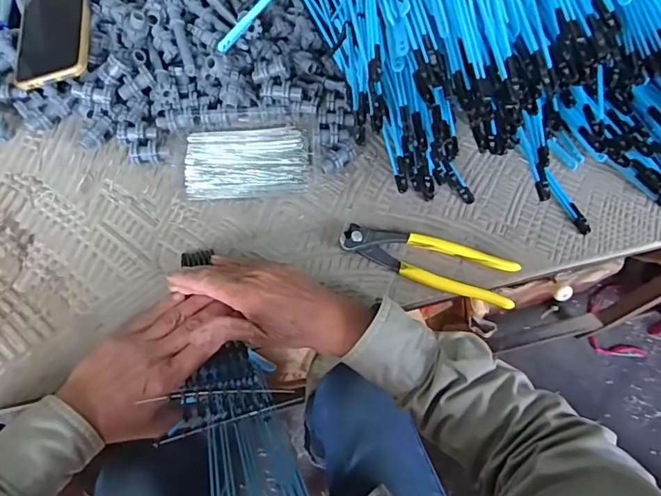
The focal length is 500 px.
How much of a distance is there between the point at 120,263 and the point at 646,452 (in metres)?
1.167

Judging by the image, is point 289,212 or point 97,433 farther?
point 289,212

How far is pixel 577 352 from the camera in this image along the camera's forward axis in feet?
3.875

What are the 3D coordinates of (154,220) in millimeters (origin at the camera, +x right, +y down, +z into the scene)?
(-170, -27, 483)

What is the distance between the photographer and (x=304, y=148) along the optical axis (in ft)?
1.702

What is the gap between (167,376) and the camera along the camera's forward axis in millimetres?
404

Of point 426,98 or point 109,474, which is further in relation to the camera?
point 109,474

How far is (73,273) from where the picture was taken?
1.500ft

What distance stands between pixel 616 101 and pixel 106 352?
20.75 inches

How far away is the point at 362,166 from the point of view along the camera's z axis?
51.8 cm

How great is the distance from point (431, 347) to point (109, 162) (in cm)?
36.5

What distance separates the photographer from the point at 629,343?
1.196 m

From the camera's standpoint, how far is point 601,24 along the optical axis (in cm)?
38.4

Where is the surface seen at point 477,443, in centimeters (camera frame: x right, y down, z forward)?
(11.2, 14.8, 37.8)

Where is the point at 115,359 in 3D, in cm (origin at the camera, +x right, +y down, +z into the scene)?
(-17.2, 8.9, 40.0)

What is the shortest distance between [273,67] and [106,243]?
0.242 meters

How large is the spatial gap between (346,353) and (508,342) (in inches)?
30.48

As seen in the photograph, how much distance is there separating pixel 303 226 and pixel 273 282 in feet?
0.317

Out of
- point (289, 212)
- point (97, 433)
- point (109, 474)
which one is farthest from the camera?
point (109, 474)

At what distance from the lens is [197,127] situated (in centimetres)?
51.9

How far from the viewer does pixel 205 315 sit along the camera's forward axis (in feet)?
1.393

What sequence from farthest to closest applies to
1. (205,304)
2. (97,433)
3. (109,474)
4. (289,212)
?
(109,474) → (289,212) → (205,304) → (97,433)

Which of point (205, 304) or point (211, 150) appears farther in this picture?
point (211, 150)
